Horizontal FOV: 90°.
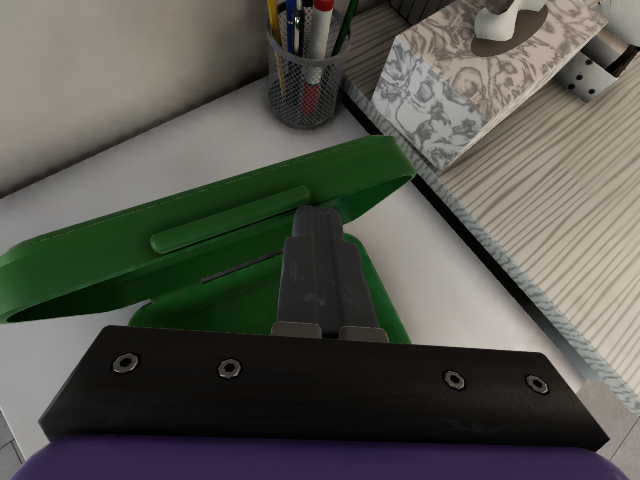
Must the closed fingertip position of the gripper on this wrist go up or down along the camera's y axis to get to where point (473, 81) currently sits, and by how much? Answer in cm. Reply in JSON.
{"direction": "up", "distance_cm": 13.8}

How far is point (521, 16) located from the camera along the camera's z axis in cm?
32.4

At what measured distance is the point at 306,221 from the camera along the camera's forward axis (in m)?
0.131

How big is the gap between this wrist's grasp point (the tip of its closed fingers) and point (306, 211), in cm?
1.8

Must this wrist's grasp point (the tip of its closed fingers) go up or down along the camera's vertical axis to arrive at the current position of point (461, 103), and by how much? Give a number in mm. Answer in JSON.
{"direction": "up", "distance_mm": 117}

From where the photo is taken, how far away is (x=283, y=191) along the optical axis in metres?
0.150

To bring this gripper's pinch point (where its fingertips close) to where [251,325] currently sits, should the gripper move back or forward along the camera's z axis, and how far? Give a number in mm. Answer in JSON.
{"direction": "forward", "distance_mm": 145}

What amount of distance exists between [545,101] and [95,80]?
50.6cm

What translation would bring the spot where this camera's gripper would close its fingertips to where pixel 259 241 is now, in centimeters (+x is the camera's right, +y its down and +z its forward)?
(-4.9, 0.5, 12.4)

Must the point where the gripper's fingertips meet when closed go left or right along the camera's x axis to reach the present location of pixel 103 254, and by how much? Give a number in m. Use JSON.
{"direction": "left", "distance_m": 0.085}

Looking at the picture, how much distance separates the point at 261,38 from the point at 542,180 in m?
0.358

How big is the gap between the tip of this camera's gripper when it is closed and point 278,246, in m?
0.131

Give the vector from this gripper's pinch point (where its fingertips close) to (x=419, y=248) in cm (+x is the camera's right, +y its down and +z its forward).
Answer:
(11.2, 1.3, 19.9)

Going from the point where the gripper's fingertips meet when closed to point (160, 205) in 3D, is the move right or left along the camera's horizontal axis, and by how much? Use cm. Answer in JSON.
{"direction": "left", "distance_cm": 6.6}

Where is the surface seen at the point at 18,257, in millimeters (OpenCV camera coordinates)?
(-117, 7, 125)

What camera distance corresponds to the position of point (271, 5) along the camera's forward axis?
0.906 feet

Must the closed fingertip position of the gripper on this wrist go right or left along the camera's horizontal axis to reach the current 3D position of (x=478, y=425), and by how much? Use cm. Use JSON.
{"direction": "right", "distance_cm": 3.0}

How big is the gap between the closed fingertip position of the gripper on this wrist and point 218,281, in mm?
153

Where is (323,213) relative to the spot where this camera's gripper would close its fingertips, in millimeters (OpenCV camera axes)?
(4, -8, -13)

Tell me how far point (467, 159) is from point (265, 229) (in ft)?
0.803
